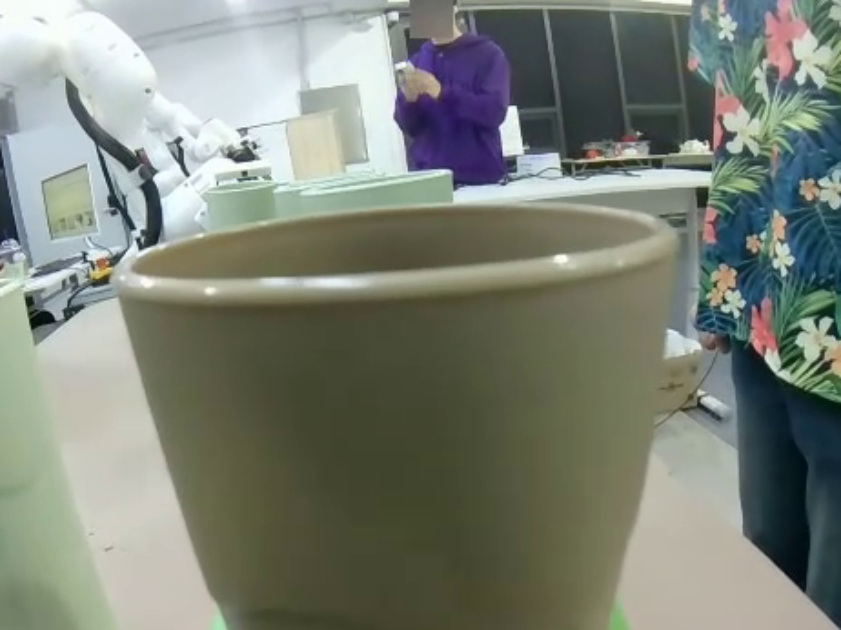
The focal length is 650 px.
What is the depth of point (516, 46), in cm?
541.3
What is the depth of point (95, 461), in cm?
44.7
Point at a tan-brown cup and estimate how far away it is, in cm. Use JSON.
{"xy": [403, 405], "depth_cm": 6.1}
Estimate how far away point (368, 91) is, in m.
5.765
